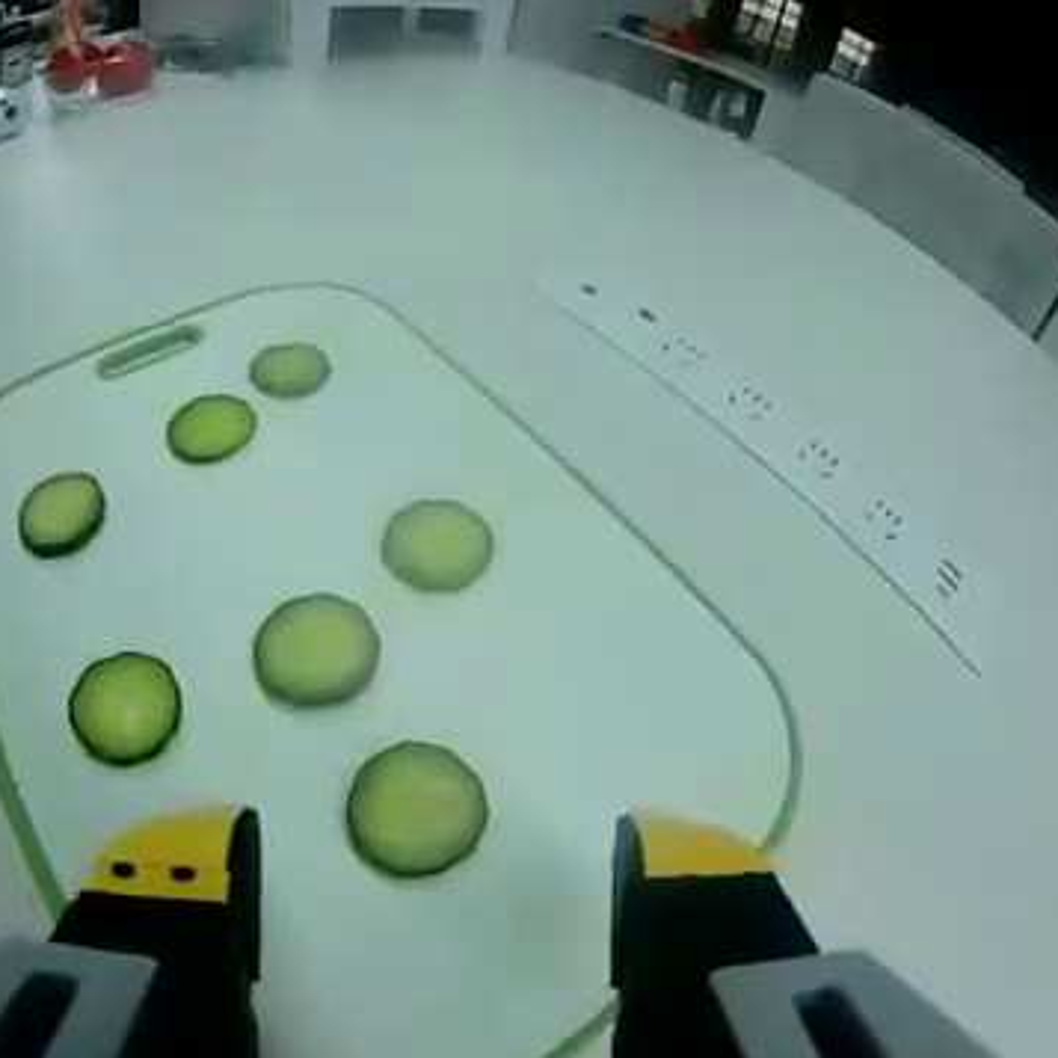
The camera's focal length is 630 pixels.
greater camera distance (the cutting board at [600, 694], the white power strip at [772, 425]) ... the white power strip
camera-to-round cucumber slice at [315, 647] distance ... 0.16 m
the round cucumber slice at [315, 647] width ... 0.03 m
